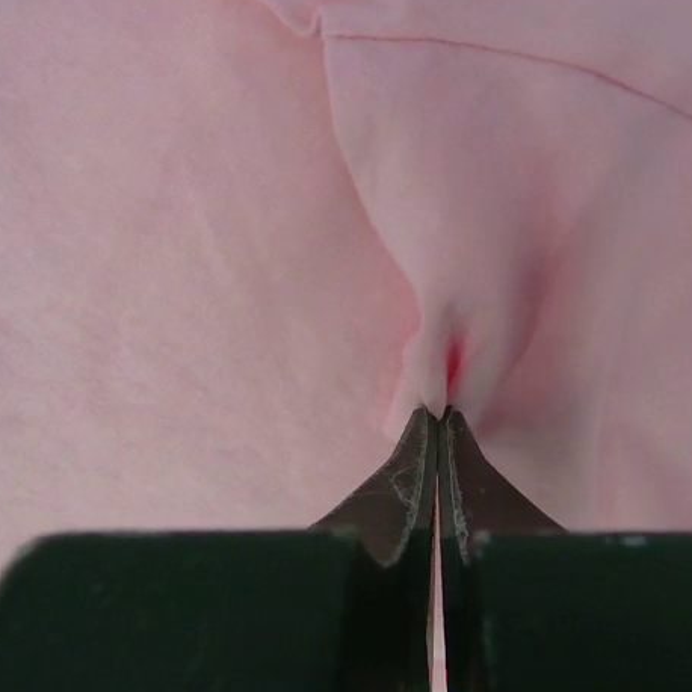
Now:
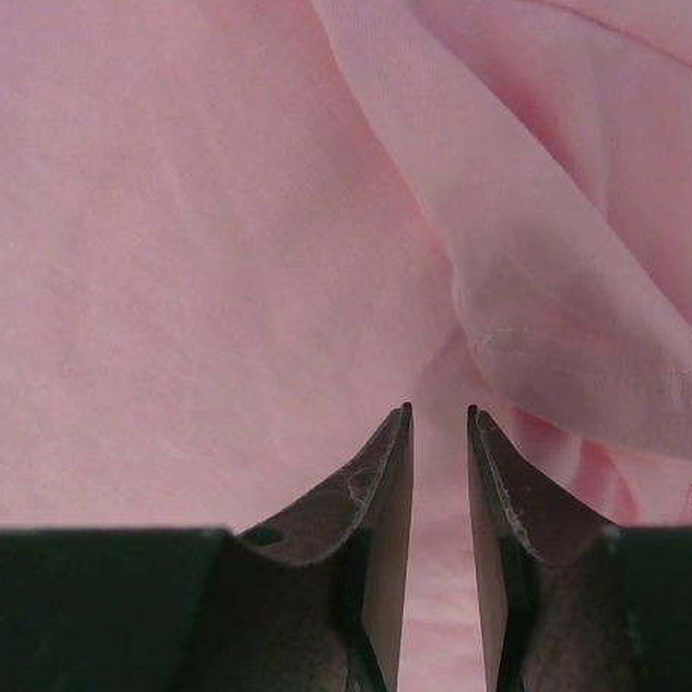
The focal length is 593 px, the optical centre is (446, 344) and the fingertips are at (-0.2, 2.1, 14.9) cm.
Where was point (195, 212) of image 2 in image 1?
[224, 259]
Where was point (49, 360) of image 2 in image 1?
[79, 397]
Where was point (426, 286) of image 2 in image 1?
[444, 334]
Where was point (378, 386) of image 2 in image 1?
[393, 427]
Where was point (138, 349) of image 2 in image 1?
[164, 388]
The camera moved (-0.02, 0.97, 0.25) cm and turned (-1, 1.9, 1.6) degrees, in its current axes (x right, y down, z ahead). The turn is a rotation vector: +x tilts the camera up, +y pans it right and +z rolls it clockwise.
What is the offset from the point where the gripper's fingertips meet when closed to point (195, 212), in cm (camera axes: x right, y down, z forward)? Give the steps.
Same point in image 1: (224, 259)
Lens distortion: small
With the camera's turn undone = (224, 259) rotated by (1, -1.9, -1.6) degrees = (198, 254)
Shift in y = 254 − 212 = 42 px
Pixels from centre = 254 − 344 = -90 px
Depth = (focal length × move down − pixels from centre × move ahead) / shift = (593 × 0.97 − (-90) × 0.25) / 42 = (575.21 − (-22.5)) / 42 = 597.71 / 42 = 14.2 cm
Right of the camera = (x − centre x) × depth / focal length = (195 − 446) × 14.2 / 593 = -6.0 cm
Down from the camera = (y − centre y) × depth / focal length = (212 − 344) × 14.2 / 593 = -3.2 cm
From the fingertips = (right, down, depth) − fingertips = (-6.0, -3.2, 14.2) − (-0.2, 2.1, 14.9) = (-5.8, -5.3, -0.7) cm
Between the fingers? no
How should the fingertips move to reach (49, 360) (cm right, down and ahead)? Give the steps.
Same point in image 1: (79, 397)
Lens distortion: small
With the camera's turn undone = (79, 397) rotated by (1, -1.9, -1.6) degrees = (53, 398)
Shift in y = 398 − 360 = 38 px
Pixels from centre = 398 − 344 = 54 px
Depth = (focal length × move down − pixels from centre × move ahead) / shift = (593 × 0.97 − 54 × 0.25) / 38 = (575.21 − 13.5) / 38 = 561.71 / 38 = 14.8 cm
Right of the camera ≈ -10.1 cm
Down from the camera ≈ 0.4 cm
From the fingertips = (right, down, depth) − fingertips = (-10.1, 0.4, 14.8) − (-0.2, 2.1, 14.9) = (-9.9, -1.7, -0.1) cm
Between the fingers? no
